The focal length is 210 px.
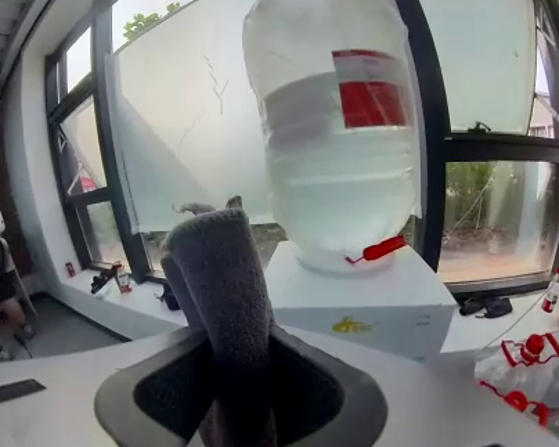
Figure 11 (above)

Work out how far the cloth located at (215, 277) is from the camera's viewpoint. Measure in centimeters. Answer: Close to 7.9 centimeters.
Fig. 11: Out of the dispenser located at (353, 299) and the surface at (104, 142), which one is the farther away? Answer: The surface at (104, 142) is deeper.
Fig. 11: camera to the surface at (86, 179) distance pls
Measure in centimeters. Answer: About 133.7 centimeters.
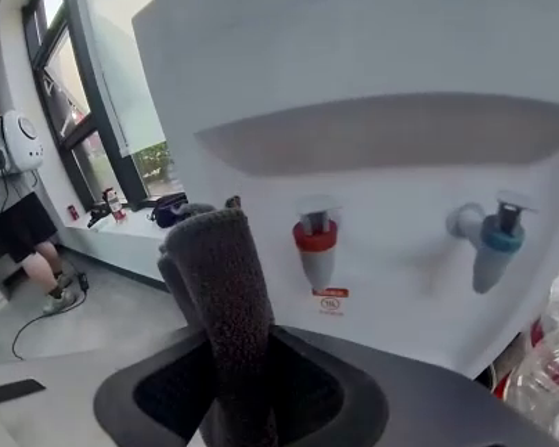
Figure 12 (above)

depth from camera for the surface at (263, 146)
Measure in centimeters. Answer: 11.8 centimeters.
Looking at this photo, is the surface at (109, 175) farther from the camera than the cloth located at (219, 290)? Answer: yes
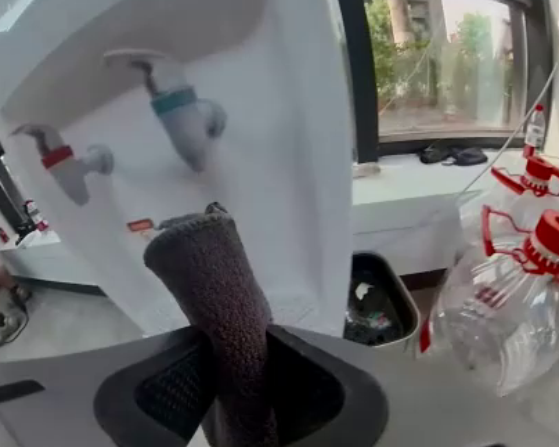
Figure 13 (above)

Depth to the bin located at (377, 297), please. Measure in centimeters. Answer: I'd estimate 51.8 centimeters.
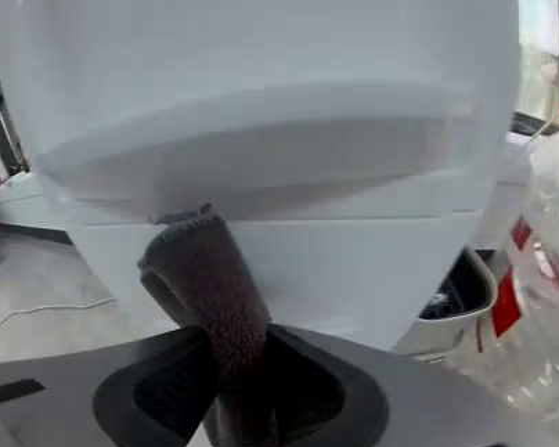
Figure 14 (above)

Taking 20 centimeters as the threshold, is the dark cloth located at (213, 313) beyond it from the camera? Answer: no
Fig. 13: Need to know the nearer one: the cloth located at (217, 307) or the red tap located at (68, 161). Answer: The cloth is nearer the lens.
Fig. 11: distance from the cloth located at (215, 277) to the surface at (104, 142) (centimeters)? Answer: Approximately 153.9 centimeters.
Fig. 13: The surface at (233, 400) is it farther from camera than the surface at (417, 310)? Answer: no
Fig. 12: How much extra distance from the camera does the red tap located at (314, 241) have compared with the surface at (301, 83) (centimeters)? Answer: Just about 2.3 centimeters.
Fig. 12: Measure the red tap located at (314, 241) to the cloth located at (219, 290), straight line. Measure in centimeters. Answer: approx 5.9 centimeters
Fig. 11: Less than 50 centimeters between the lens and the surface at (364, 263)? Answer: yes
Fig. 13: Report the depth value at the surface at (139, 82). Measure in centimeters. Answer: I'd say 11.2 centimeters.
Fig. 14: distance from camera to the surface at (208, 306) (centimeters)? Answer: It's roughly 8.3 centimeters from the lens.
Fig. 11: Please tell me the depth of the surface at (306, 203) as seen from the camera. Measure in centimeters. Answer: About 30.2 centimeters from the camera.
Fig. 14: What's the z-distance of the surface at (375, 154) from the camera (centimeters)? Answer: It's about 10.1 centimeters away.
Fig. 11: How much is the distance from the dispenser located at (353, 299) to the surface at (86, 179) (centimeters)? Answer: The distance is about 211.4 centimeters.
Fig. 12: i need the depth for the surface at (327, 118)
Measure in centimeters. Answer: Around 10.1 centimeters.
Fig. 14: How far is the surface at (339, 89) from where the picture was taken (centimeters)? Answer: 9.0 centimeters, roughly.
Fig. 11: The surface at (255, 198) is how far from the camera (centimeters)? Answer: Around 99.9 centimeters.
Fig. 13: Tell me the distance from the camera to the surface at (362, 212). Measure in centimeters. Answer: About 52.3 centimeters from the camera.
